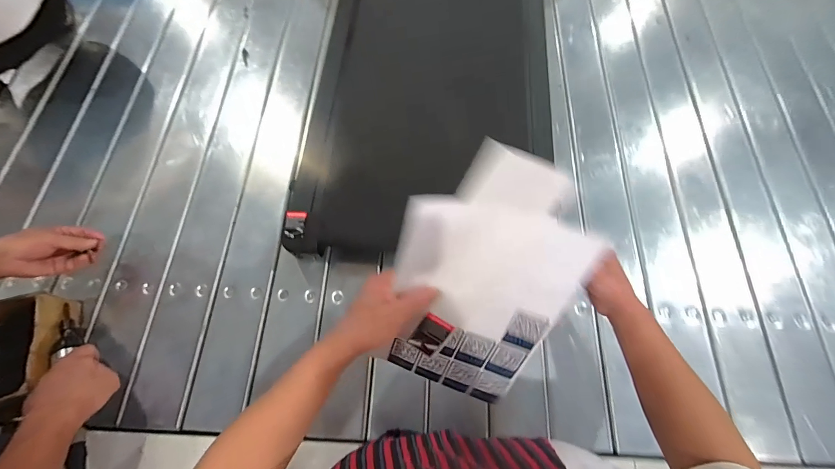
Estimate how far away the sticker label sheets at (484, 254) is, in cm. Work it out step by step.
Edge pixels: (548, 162), (409, 371)
True span ≈ 25.2 cm
Apparent span = √((548 - 409)² + (371 - 162)²) = 251 px
Focal length ≈ 360 px
Depth = focal length · true span / apparent span = 360 · 25.2 / 251 = 36.1 cm
